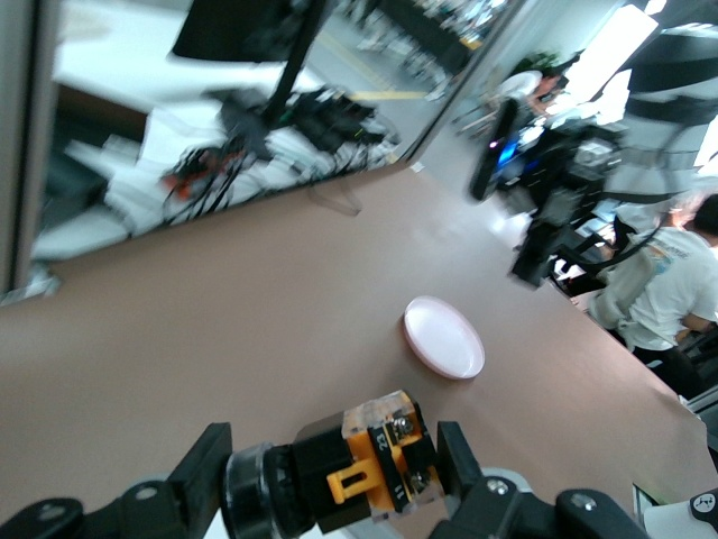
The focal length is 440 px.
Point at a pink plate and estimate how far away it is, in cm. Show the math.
Location: (444, 341)
Opposite edges: (409, 304), (477, 372)
Span in the image = sqrt((477 - 409)**2 + (372 - 304)**2) = 96 px
Actual span ~ 18.2 cm
Distance = focal length * actual span / span in the image = 440 * 18.2 / 96 = 83.4 cm
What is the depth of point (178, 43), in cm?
76.7
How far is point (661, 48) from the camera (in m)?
0.344
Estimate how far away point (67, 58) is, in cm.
82.3
